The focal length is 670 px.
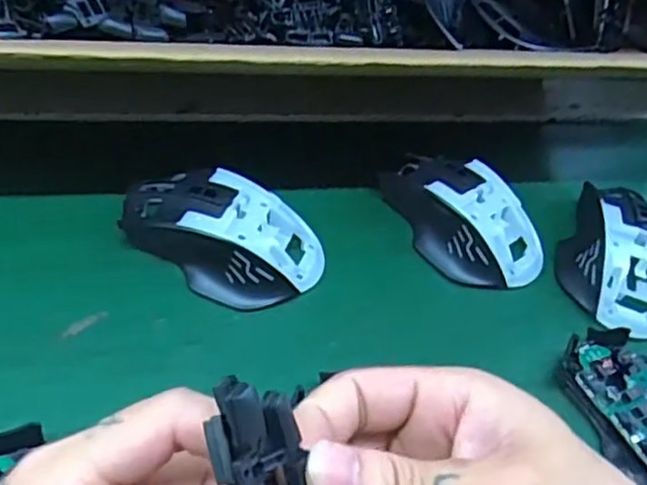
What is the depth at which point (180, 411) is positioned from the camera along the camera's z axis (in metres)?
0.190

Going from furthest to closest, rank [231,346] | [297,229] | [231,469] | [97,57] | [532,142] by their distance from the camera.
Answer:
1. [532,142]
2. [297,229]
3. [231,346]
4. [97,57]
5. [231,469]

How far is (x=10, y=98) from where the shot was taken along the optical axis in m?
0.444

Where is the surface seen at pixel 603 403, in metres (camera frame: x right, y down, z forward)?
(0.145, 0.083, 0.350)

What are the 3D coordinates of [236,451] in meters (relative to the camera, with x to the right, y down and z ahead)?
(-0.022, 0.053, 0.170)

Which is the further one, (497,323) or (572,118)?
(572,118)

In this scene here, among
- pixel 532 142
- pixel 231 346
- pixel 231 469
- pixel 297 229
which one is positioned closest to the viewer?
pixel 231 469

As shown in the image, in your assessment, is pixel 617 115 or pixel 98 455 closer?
pixel 98 455

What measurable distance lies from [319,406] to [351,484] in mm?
31

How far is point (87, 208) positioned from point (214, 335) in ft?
0.373

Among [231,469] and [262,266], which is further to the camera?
[262,266]

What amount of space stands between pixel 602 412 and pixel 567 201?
0.530ft

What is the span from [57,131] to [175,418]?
349 mm

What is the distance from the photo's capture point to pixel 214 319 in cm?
35.5

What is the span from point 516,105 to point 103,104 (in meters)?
0.318

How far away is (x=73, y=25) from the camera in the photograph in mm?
345

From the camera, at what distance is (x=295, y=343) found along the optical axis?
1.154ft

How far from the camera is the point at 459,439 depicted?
20.7 cm

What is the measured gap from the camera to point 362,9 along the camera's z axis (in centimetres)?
41.5

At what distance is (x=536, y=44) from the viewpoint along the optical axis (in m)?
0.442

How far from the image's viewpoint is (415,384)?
0.216 metres

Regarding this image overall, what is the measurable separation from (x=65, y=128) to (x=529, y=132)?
354 millimetres

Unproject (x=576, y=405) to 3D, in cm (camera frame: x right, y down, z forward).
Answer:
(13.4, 8.7, 35.9)
